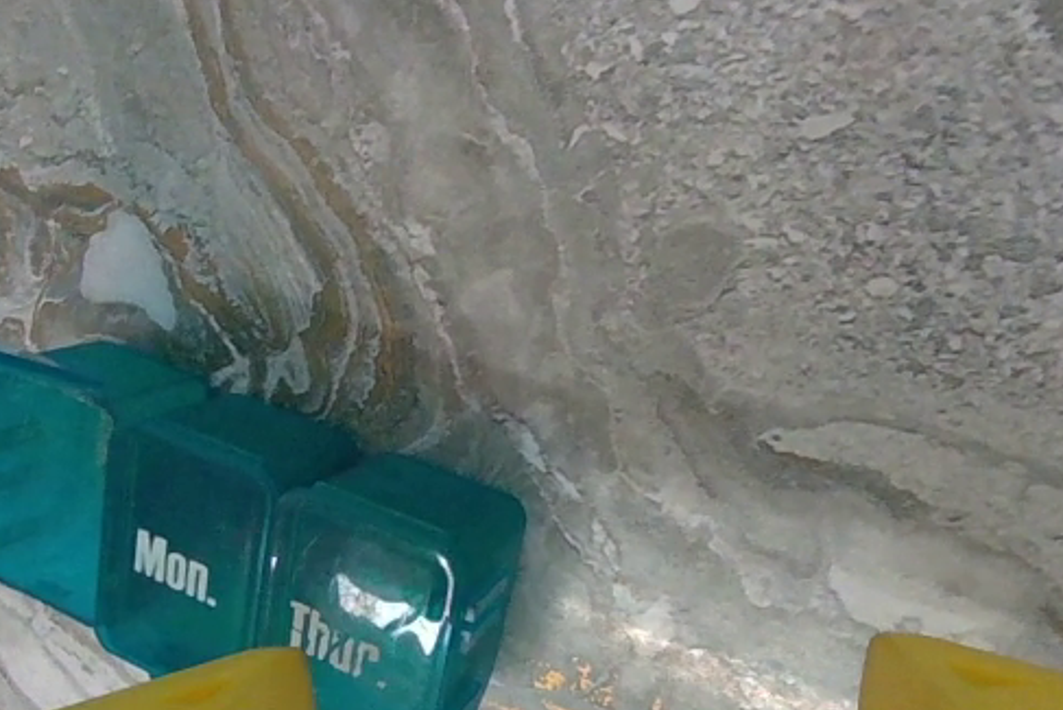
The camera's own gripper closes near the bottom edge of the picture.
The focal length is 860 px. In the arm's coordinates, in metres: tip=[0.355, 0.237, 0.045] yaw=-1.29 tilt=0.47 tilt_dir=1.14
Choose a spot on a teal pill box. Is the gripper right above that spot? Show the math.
Teal pill box: at (249, 566)
Spot straight below the gripper: (658, 582)
Gap right in the image ≈ -0.049 m
Gap up in the image ≈ 0.006 m
Image right, in the arm's axes = (cos(yaw), sin(yaw)) = (cos(-1.29), sin(-1.29)) = (0.277, -0.961)
Image up, in the arm's axes = (-sin(yaw), cos(yaw)) = (0.961, 0.277)
Move = gap right × image right + gap up × image up = -0.049 × (0.277, -0.961) + 0.006 × (0.961, 0.277) = (-0.008, 0.049) m
Goal = tip + move = (0.355, 0.237) + (-0.008, 0.049) = (0.347, 0.286) m
Length of the move = √((-0.008)² + 0.049²) = 0.050 m
Lined up (within 0.02 m)? 0.050 ≥ 0.02, so no
